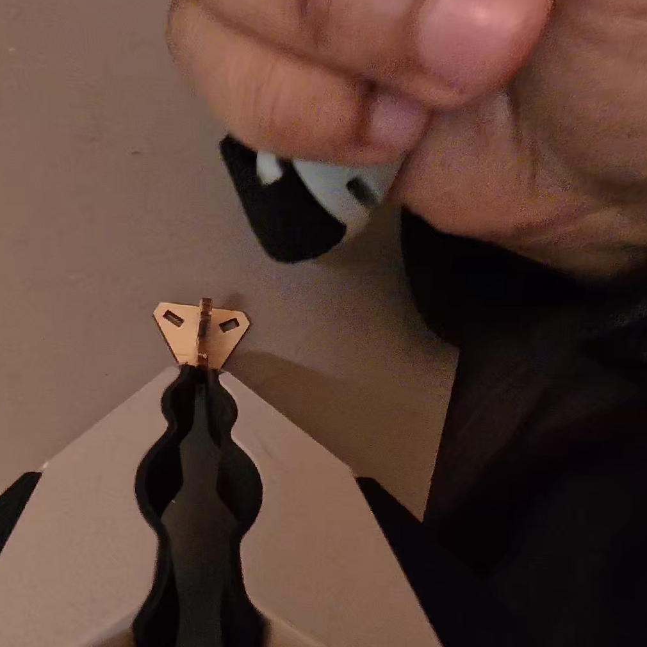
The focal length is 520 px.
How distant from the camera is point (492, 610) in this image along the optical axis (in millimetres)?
73

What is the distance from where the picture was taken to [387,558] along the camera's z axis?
0.078m

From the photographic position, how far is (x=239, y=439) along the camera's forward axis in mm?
103

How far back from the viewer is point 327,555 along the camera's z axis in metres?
0.076

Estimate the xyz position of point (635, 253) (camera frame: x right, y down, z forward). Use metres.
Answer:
(0.061, -0.011, 0.128)

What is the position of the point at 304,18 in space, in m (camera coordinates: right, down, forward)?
(-0.004, -0.035, 0.072)

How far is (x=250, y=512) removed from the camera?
0.096m

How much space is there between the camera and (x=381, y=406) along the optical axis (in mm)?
174

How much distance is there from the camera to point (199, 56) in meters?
0.083

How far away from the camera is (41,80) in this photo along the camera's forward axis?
17.5 cm

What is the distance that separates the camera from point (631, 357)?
0.485ft

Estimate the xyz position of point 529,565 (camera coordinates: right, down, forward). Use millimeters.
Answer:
(68, 83, 179)
